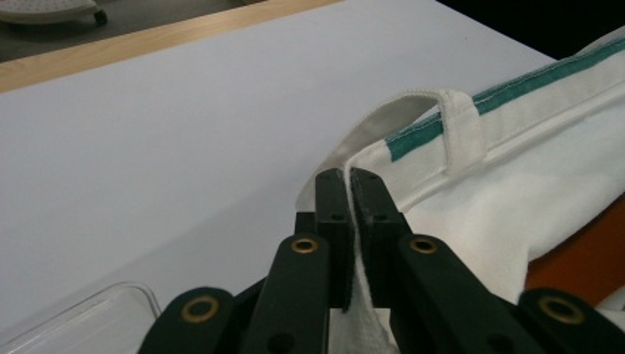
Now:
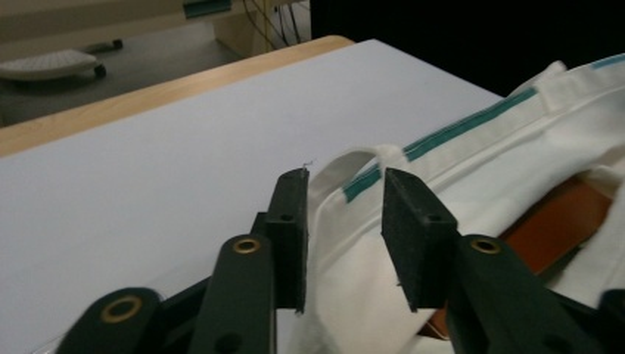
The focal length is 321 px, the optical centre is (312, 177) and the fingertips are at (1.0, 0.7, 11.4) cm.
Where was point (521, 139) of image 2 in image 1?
[613, 100]
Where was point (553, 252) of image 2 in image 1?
out of view
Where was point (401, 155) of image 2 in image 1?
[470, 105]
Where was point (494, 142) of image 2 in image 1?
[584, 100]
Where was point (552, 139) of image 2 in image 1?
out of view
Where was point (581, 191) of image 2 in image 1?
out of view
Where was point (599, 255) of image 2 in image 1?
out of view
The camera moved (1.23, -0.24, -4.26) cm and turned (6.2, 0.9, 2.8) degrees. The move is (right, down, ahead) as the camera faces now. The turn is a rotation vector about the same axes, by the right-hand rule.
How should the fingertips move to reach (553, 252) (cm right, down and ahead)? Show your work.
Match in image 1: out of view, so can't triangulate
Depth ≈ 20.3 cm
Right of the camera ≈ 15.4 cm
Down from the camera ≈ 4.9 cm
From the fingertips = (right, down, depth) - fingertips = (15.4, 4.9, 20.3) - (1.0, 0.7, 11.4) = (14.4, 4.2, 8.9) cm
Between the fingers? no
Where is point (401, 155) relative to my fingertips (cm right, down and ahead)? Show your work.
Match in image 1: (470, 105)
Lens distortion: small
With the camera's turn undone = (470, 105) rotated by (-6.2, -0.9, -2.8) degrees = (458, 134)
Parallax in x = 458 - 401 = 57 px
Pixels from centre = 458 - 312 = 146 px
Depth = (focal length * move right - pixels from centre * move ahead) / parallax = (321 * 1.23 - 146 * (-4.26)) / 57 = (394.83 - (-621.96)) / 57 = 1016.79 / 57 = 17.8 cm
Right of the camera = (x - centre x) * depth / focal length = (401 - 312) * 17.8 / 321 = 4.9 cm
Down from the camera = (y - centre y) * depth / focal length = (155 - 177) * 17.8 / 321 = -1.2 cm
From the fingertips = (right, down, depth) - fingertips = (4.9, -1.2, 17.8) - (1.0, 0.7, 11.4) = (3.9, -1.9, 6.4) cm
Between the fingers? no
